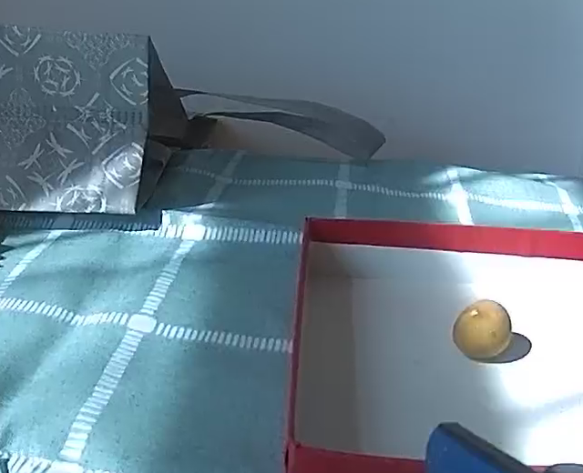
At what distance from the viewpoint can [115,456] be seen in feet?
0.80

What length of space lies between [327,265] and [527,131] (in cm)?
42.9

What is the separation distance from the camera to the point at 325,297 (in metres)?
0.35

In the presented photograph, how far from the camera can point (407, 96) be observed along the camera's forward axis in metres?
0.70

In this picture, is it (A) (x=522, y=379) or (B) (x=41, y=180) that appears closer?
(A) (x=522, y=379)

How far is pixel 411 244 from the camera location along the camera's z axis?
1.245 feet

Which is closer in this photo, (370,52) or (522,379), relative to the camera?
(522,379)

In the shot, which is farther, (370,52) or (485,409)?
(370,52)

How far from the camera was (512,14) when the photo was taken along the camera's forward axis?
0.65 metres

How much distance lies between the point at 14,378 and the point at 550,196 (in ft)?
1.38

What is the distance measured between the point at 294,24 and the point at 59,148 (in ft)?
1.11

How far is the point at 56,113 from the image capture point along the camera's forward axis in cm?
42.6

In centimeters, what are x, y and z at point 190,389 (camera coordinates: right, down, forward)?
(-4.3, 6.7, 28.7)

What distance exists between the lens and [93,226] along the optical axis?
42.4cm

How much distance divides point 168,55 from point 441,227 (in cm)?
43.2

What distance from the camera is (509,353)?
0.31 m

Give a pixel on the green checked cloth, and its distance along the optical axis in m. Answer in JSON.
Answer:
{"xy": [44, 323], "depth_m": 0.322}

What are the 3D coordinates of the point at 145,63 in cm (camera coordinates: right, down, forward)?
(-8.8, -10.8, 40.3)
